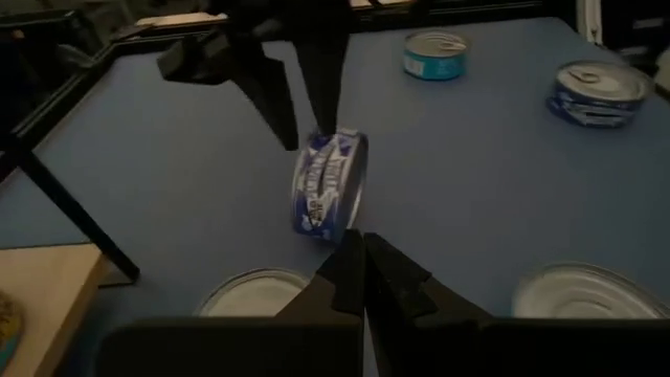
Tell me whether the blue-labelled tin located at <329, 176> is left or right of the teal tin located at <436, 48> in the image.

left

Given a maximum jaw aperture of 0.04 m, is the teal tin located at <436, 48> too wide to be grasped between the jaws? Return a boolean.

true

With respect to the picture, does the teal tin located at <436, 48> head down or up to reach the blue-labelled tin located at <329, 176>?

down

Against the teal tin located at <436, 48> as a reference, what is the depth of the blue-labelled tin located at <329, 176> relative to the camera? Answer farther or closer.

closer

